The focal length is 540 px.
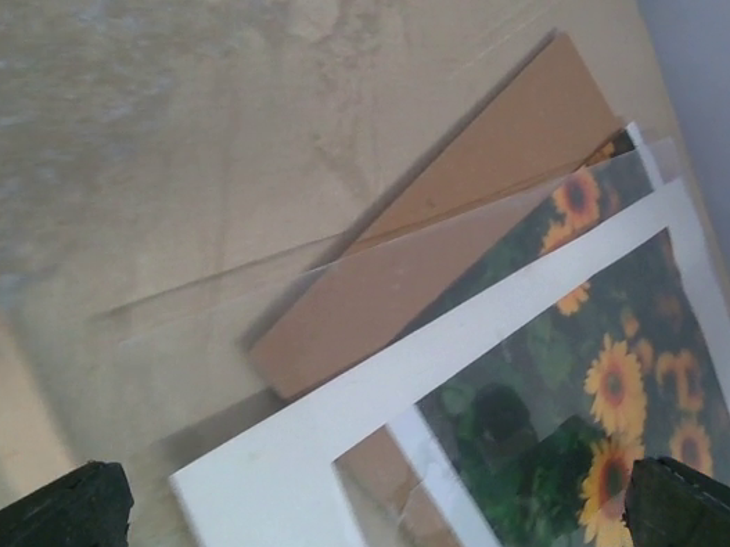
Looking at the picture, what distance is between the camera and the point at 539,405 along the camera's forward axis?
10.30 inches

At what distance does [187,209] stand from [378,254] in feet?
0.25

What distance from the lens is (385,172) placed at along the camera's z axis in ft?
0.79

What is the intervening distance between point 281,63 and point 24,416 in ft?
0.52

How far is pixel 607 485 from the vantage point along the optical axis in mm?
281

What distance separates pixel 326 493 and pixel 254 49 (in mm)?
171

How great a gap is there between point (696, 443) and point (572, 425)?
0.445ft

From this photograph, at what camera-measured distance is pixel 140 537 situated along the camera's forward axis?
0.506 ft

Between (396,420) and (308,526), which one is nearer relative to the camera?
(308,526)

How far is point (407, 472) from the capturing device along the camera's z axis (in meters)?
0.21

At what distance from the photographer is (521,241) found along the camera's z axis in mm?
280

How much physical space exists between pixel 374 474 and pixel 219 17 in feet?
0.60

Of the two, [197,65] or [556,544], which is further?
[556,544]

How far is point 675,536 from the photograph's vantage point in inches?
3.06

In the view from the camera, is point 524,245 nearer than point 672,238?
Yes

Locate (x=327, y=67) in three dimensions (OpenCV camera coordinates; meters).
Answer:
(-0.016, -0.088, 0.235)

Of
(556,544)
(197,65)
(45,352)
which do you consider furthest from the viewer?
(556,544)

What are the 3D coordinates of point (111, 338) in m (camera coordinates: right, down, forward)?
(-0.076, 0.020, 0.162)

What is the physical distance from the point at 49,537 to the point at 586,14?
431 millimetres

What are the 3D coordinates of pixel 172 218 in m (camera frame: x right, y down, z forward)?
(-0.064, -0.018, 0.181)

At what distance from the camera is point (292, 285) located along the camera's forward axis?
20.2 cm

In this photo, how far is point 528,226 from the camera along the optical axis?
286mm

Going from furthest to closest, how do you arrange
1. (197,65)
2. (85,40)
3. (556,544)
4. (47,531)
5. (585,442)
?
(585,442)
(556,544)
(197,65)
(85,40)
(47,531)
